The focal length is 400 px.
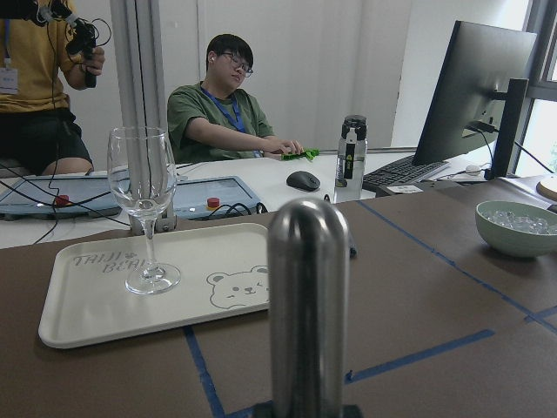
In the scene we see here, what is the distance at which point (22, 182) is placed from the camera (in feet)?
3.574

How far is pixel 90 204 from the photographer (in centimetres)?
96.7

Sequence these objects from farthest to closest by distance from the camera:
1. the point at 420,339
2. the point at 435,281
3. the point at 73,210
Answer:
1. the point at 73,210
2. the point at 435,281
3. the point at 420,339

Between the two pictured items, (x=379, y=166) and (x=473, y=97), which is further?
(x=379, y=166)

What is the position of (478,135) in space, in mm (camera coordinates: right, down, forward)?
(541, -206, 1099)

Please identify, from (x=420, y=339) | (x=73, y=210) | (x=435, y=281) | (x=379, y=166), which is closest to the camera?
(x=420, y=339)

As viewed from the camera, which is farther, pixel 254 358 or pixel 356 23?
pixel 356 23

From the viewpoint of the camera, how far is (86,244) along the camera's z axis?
59.3 cm

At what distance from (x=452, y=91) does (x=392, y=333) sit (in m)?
0.661

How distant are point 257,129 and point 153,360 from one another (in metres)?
1.491

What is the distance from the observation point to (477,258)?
624mm

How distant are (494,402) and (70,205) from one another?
91.7 cm

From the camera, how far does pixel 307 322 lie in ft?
0.347

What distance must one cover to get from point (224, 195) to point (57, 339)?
649mm

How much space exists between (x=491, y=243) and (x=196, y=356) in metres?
0.483

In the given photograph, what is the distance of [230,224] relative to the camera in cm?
70.5

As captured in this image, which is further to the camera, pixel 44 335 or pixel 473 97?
pixel 473 97

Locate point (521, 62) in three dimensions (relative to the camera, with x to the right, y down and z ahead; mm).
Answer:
(683, -419, 1133)

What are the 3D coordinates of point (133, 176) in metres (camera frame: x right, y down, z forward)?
(-0.162, -0.039, 0.453)

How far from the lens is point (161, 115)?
0.591 metres

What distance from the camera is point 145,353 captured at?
1.349 feet

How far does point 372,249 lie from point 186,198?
54.8cm

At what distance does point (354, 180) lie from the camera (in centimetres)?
100.1
